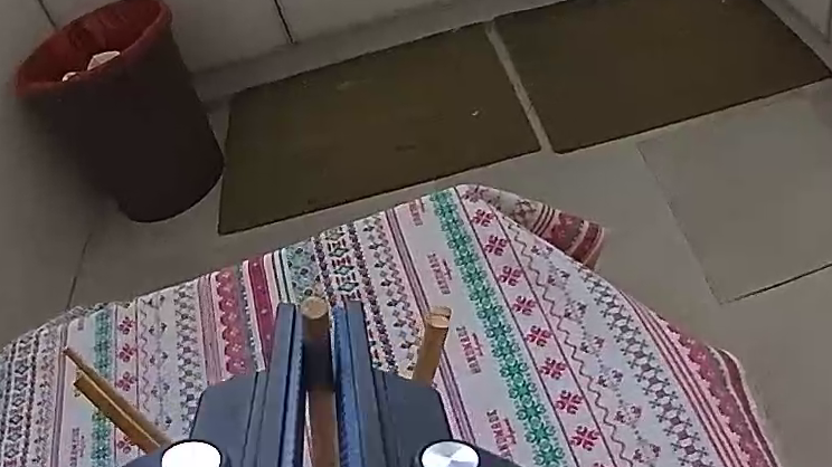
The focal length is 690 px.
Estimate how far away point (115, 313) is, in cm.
57.3
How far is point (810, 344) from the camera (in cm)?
58.3
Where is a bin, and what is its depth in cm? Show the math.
Location: (130, 118)
Opposite edges: (59, 139), (194, 91)
Apparent span = √((194 - 59)² + (139 - 91)²) = 143 px
Physical span ≈ 22.2 cm
Distance = focal length · physical span / apparent span = 690 · 22.2 / 143 = 107.1 cm
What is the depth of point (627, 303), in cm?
43.9
